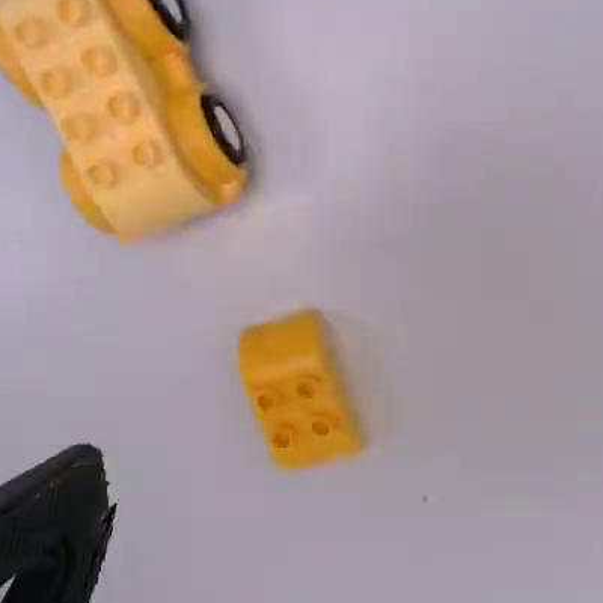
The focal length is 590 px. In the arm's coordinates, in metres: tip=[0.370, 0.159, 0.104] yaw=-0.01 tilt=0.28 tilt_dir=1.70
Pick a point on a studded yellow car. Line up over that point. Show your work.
Studded yellow car: pixel (91, 29)
Spot straight below the gripper: (405, 285)
Error right in the picture ~ -0.096 m
Error up in the picture ~ 0.090 m
Picture right, in the arm's axes = (cos(yaw), sin(yaw)) = (cos(-0.01), sin(-0.01)) = (1.000, -0.010)
Picture up, in the arm's axes = (-sin(yaw), cos(yaw)) = (0.010, 1.000)
Move = error right * picture right + error up * picture up = -0.096 * (1.000, -0.010) + 0.090 * (0.010, 1.000) = (-0.095, 0.091) m
Target = tip + move = (0.370, 0.159) + (-0.095, 0.091) = (0.275, 0.250) m
Distance to move = sqrt((-0.095)**2 + 0.091**2) = 0.132 m
Lined up already (within 0.02 m)? 0.132 >= 0.02, so no
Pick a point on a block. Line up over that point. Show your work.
Block: pixel (288, 368)
Spot straight below the gripper: (405, 285)
Error right in the picture ~ -0.043 m
Error up in the picture ~ -0.027 m
Picture right, in the arm's axes = (cos(yaw), sin(yaw)) = (cos(-0.01), sin(-0.01)) = (1.000, -0.010)
Picture up, in the arm's axes = (-sin(yaw), cos(yaw)) = (0.010, 1.000)
Move = error right * picture right + error up * picture up = -0.043 * (1.000, -0.010) + (-0.027) * (0.010, 1.000) = (-0.043, -0.027) m
Target = tip + move = (0.370, 0.159) + (-0.043, -0.027) = (0.327, 0.132) m
Distance to move = sqrt((-0.043)**2 + (-0.027)**2) = 0.051 m
Lined up already (within 0.02 m)? 0.051 >= 0.02, so no
